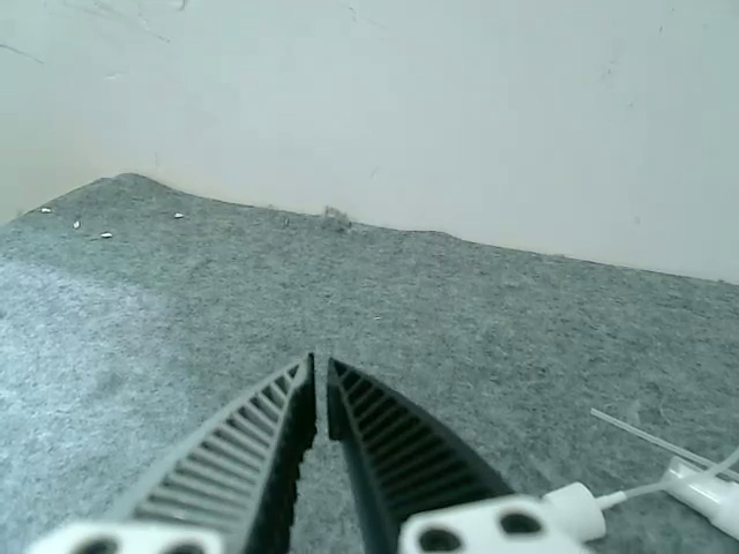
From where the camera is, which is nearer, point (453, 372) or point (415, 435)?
point (415, 435)

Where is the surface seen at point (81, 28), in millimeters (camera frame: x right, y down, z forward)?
(-271, -240, 515)

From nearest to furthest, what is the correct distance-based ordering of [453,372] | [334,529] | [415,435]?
[415,435], [334,529], [453,372]

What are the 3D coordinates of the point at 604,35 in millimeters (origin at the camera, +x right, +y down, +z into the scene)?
(186, -181, 399)

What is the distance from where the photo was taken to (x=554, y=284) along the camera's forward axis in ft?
1.53

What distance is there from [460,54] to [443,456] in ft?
1.35

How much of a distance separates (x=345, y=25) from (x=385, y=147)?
11.2 centimetres

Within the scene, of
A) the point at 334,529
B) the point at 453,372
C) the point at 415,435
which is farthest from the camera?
the point at 453,372

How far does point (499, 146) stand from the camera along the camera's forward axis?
475 millimetres

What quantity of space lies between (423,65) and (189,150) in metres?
0.27

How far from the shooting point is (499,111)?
0.46 m

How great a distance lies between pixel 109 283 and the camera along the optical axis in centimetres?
44.8

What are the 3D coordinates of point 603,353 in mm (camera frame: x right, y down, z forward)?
(187, 61, 402)

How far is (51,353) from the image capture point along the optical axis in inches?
15.07

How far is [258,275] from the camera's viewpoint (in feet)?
1.54

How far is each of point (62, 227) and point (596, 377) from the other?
489 mm

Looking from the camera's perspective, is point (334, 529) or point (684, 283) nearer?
point (334, 529)

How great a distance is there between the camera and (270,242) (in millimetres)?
508

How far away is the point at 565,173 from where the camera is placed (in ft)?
1.56

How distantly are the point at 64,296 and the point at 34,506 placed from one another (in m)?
0.19

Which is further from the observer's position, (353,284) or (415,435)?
(353,284)

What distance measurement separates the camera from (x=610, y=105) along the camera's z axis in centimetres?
42.9

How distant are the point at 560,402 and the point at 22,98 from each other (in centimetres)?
62.3
